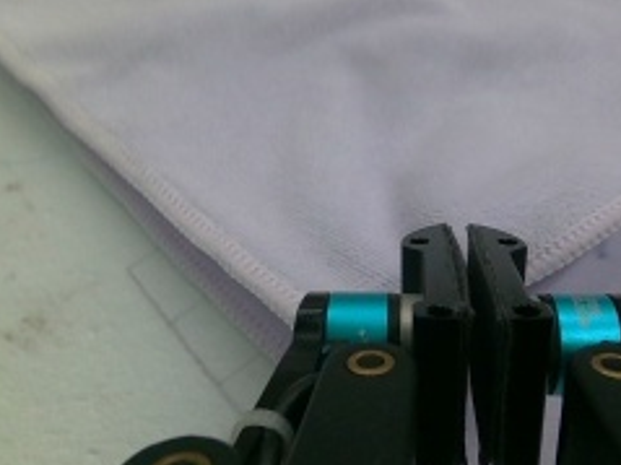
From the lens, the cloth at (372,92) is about 201 mm away.
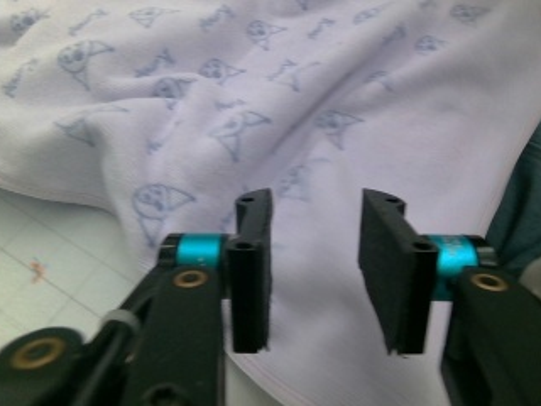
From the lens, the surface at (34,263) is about 176 mm away.
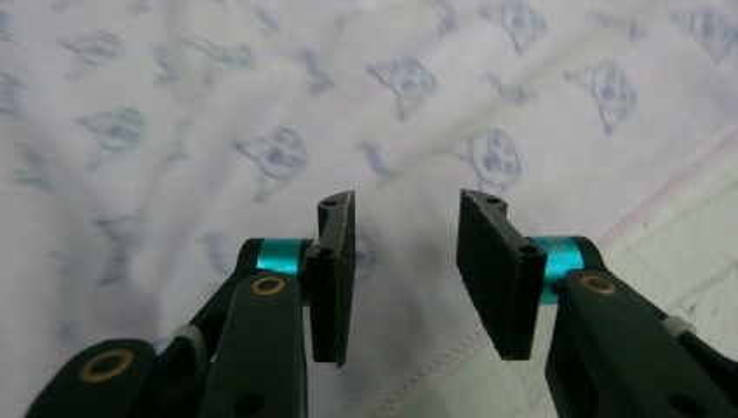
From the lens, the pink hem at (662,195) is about 127 mm away.
